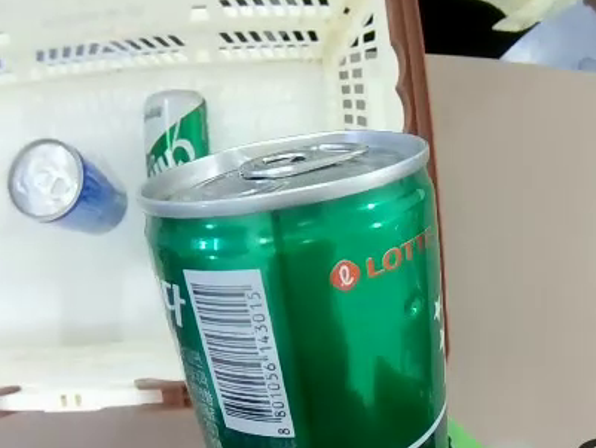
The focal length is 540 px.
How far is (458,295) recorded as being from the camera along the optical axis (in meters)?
0.475

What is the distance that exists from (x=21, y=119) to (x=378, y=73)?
318mm

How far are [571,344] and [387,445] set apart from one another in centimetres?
48.3

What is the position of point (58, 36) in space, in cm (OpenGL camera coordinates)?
(-17.6, 14.2, -35.7)

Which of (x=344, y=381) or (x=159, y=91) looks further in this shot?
(x=159, y=91)

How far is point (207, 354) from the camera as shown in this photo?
89mm

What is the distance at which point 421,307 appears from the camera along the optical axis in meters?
0.090

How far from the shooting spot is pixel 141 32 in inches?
14.82

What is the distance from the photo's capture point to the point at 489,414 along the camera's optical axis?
18.52 inches

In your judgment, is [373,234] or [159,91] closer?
[373,234]

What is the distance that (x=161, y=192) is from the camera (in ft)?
0.311

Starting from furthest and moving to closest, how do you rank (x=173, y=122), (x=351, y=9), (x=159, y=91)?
(x=159, y=91)
(x=173, y=122)
(x=351, y=9)

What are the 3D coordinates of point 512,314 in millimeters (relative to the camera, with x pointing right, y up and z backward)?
(205, -84, -481)

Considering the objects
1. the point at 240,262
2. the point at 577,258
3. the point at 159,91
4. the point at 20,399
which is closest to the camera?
the point at 240,262

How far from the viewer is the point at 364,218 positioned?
8.1 centimetres

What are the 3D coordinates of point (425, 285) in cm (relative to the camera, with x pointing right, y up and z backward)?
(2.2, -1.0, -9.1)

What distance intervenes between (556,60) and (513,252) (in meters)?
1.232

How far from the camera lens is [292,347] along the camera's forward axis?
8.3 centimetres

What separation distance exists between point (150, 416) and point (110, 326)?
0.084 m

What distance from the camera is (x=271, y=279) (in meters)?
0.081

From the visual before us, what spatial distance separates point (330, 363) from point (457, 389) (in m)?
0.430

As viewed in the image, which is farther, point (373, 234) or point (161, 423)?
point (161, 423)

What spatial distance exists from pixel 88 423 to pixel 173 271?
16.01 inches
